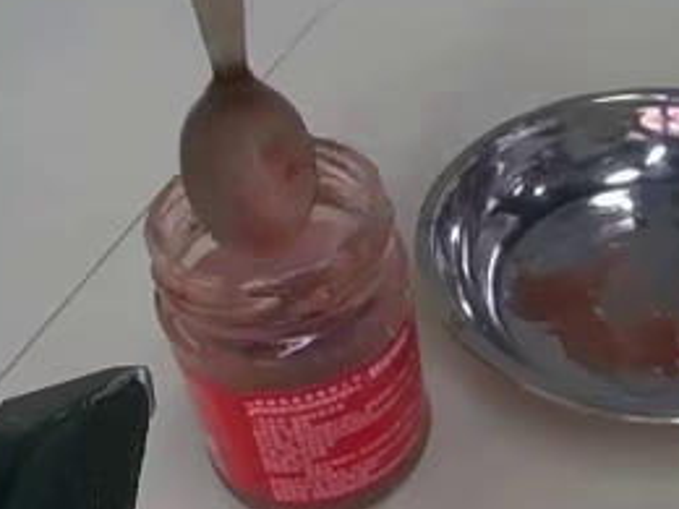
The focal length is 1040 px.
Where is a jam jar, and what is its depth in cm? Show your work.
Position in the image: (296, 351)
Edges: (180, 367), (412, 306)
Apparent span = √((412 − 180)² + (367 − 306)²) = 240 px
Actual span ≈ 5.3 cm
Distance from the camera = focal length × actual span / apparent span = 1040 × 5.3 / 240 = 23.0 cm
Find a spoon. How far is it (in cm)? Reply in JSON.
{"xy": [244, 150], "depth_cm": 20.2}
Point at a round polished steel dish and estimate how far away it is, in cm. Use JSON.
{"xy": [648, 254], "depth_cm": 31.5}
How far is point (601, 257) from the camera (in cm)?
31.6
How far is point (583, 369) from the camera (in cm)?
28.5
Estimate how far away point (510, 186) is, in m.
0.325
